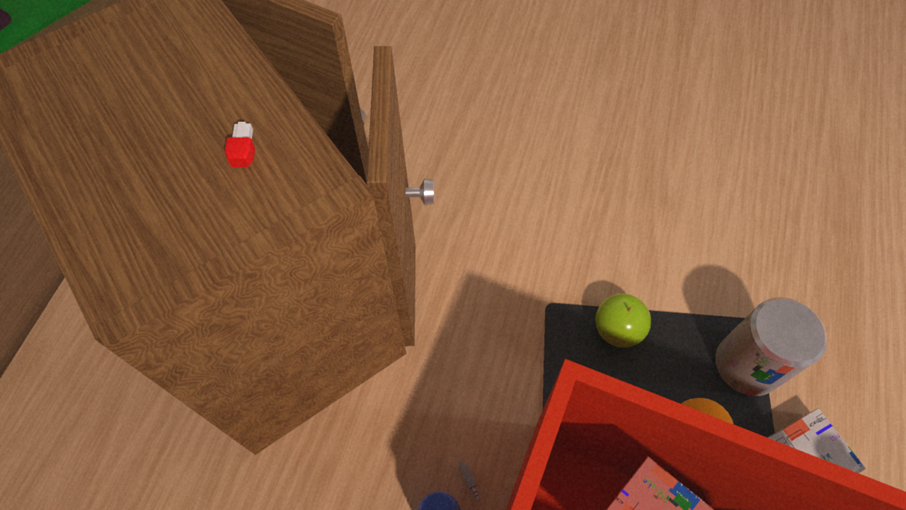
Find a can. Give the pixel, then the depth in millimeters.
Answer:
(771,346), 641 millimeters

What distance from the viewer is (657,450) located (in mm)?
581

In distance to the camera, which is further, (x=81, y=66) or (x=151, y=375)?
(x=81, y=66)

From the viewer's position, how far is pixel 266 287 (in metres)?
0.469

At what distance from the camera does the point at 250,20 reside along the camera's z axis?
23.07 inches

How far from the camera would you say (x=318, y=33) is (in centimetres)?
55.4

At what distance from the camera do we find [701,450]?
1.754 ft

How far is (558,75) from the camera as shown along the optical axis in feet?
3.130

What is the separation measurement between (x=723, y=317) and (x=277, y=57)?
0.571m

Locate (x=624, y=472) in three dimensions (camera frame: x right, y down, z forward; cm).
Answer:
(17.9, 22.6, 68.4)

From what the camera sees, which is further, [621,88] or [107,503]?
[621,88]

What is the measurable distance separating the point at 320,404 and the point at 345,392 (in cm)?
3.1

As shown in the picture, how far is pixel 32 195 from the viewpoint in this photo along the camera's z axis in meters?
0.460

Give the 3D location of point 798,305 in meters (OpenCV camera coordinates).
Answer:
(0.348, 0.051, 0.661)

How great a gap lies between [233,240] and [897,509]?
1.665 feet

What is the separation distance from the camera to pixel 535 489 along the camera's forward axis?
476 millimetres

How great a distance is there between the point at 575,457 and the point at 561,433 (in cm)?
5.7

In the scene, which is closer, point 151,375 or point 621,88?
point 151,375
